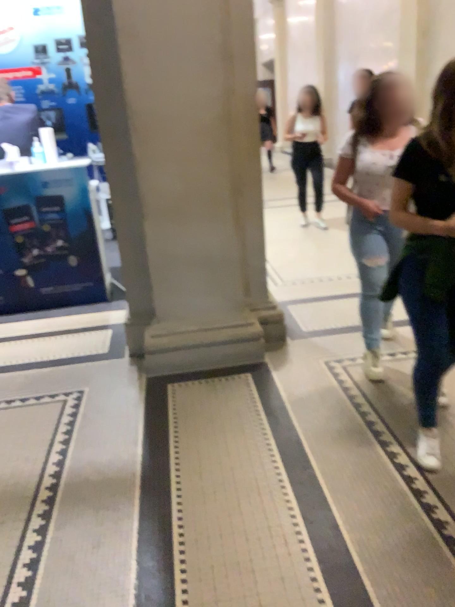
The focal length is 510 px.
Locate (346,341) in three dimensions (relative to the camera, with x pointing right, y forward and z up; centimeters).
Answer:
(75, 325, -25)

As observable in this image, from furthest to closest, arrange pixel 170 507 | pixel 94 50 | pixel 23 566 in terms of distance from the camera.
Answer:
pixel 94 50 > pixel 170 507 > pixel 23 566

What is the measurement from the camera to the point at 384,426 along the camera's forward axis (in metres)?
2.36

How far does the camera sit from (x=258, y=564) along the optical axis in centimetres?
172

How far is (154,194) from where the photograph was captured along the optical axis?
9.02 ft

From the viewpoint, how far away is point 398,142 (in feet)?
8.28

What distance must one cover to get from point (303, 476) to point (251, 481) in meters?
0.22

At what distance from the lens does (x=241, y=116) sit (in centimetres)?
283

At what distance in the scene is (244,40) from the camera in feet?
9.12

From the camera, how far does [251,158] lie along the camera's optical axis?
9.53ft

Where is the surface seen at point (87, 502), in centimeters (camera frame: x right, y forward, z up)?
(-57, 206, -81)

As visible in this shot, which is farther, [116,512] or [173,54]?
[173,54]

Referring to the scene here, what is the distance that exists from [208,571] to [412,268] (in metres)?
1.32

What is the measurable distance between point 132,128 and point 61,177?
140 centimetres

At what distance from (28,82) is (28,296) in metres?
1.70

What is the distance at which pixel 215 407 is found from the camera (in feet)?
8.70

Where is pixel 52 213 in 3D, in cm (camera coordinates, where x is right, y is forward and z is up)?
(-137, 397, 69)

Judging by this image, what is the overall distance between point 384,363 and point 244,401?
0.81m

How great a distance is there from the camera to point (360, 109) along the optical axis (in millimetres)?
2631

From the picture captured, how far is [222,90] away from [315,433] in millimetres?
1789

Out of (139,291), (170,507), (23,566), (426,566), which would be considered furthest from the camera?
(139,291)

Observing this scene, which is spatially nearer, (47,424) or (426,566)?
(426,566)

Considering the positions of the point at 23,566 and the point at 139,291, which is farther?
the point at 139,291
